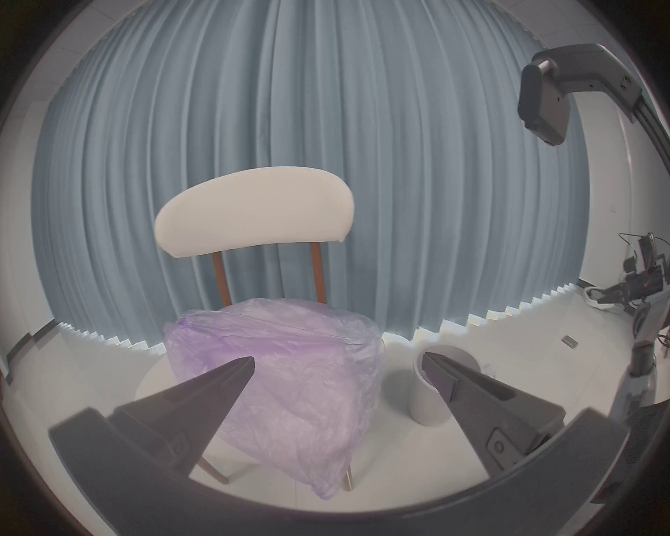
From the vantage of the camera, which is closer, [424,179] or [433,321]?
[424,179]

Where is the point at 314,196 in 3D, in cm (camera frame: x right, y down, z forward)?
(-4.3, -15.8, 38.1)

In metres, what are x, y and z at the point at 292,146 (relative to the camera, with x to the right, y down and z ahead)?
(-0.144, -0.423, 0.543)

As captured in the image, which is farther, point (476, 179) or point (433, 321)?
point (433, 321)

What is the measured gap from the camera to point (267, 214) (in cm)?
40.5

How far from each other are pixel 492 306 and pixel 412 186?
0.98m

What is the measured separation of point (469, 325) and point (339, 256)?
934 mm

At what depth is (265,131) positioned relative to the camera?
49.0 centimetres

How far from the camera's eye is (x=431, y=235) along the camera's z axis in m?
0.77

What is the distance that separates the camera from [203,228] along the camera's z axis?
38.0 centimetres

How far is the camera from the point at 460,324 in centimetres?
91.0

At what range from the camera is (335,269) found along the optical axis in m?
0.67

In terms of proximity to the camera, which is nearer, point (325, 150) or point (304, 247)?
point (325, 150)

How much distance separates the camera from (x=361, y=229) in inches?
27.79

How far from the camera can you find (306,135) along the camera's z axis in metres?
0.55

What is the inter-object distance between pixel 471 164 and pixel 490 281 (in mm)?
655

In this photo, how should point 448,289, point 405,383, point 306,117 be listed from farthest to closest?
point 448,289, point 405,383, point 306,117

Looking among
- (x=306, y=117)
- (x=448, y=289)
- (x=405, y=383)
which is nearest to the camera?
(x=306, y=117)

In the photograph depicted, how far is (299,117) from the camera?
0.53 metres

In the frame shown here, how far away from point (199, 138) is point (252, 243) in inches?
21.78

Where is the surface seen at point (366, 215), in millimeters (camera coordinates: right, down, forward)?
(124, -206, 678)

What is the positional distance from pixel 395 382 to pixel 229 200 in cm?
86.9

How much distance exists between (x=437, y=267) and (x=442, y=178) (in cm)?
40.5
